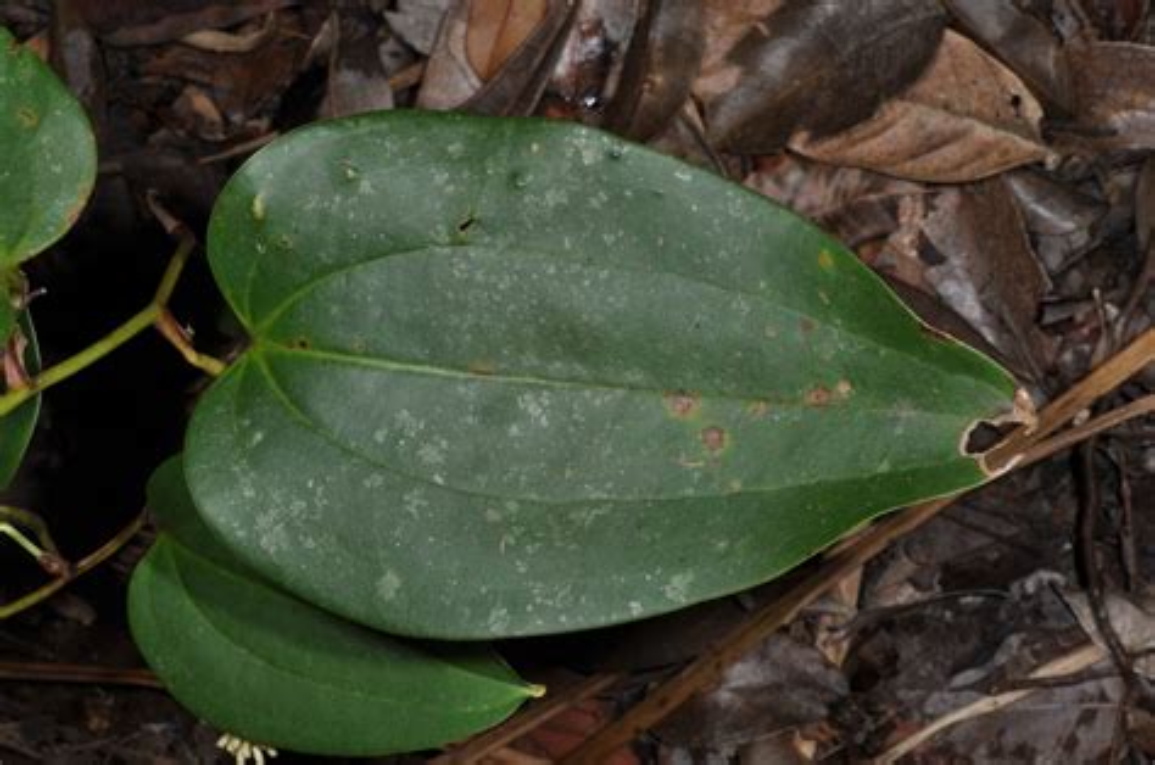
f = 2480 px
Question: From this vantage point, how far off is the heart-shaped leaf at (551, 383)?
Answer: about 40.3 centimeters

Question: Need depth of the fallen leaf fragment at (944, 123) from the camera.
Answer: about 51.5 centimeters

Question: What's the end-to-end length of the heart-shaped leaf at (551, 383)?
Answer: about 12.4 centimeters

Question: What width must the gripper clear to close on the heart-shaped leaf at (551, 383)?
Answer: about 8.2 centimeters

